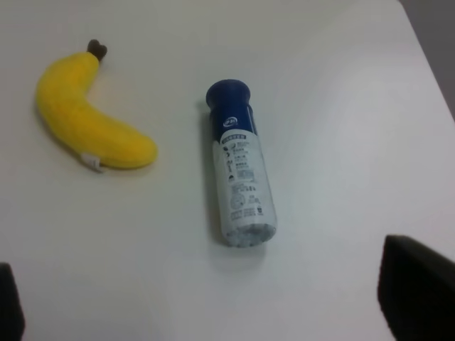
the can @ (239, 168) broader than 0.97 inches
yes
